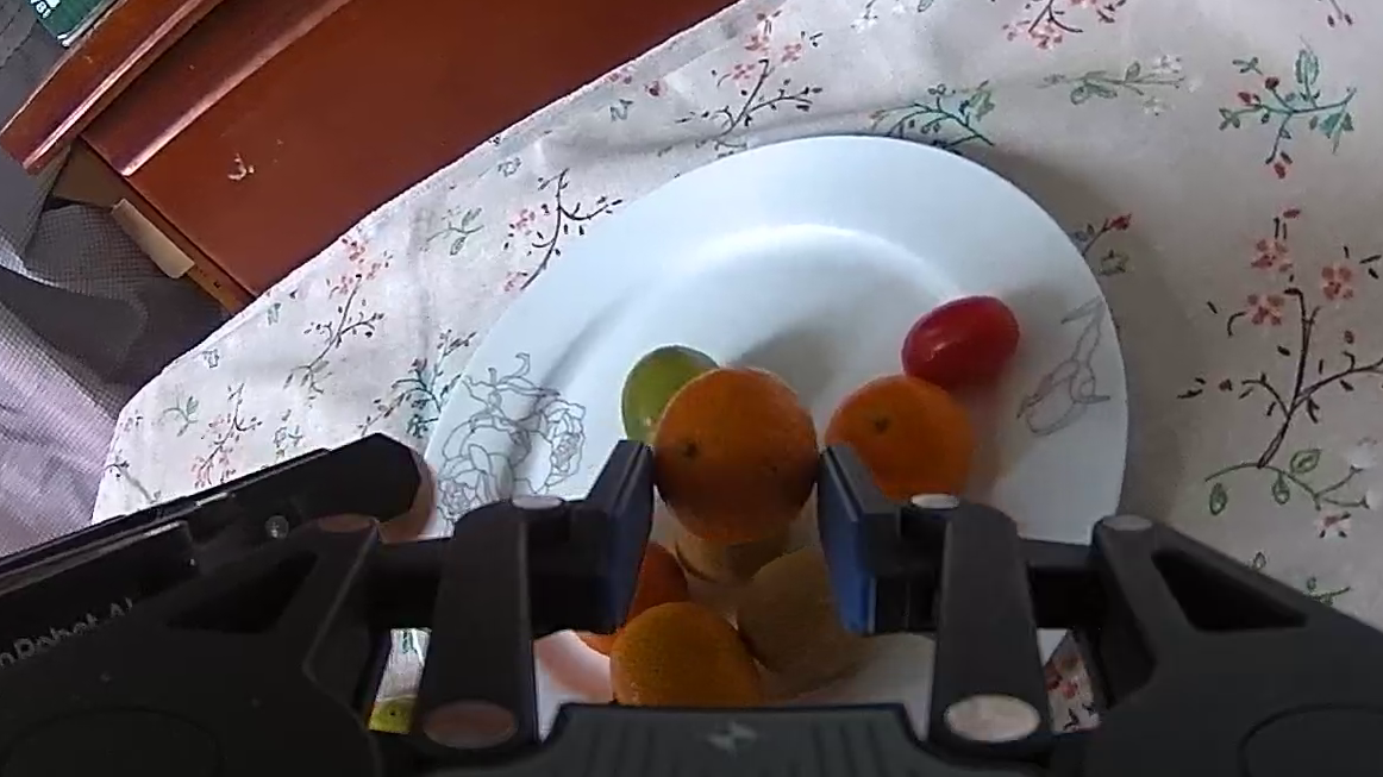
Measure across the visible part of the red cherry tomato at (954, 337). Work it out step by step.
True size ≈ 2.3 cm
Endpoints: (918, 322), (1011, 361)
Size in pixels = √((1011 − 918)² + (361 − 322)²) = 101 px
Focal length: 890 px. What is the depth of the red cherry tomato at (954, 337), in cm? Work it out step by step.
Distance = focal length × true size ÷ size in pixels = 890 × 2.3 ÷ 101 = 20.3 cm
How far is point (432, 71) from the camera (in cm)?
34.5
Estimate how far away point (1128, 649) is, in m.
0.07
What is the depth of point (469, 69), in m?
0.35
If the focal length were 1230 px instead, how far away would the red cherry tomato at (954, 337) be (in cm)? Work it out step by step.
Distance = focal length × true size ÷ size in pixels = 1230 × 2.3 ÷ 101 = 28.0 cm
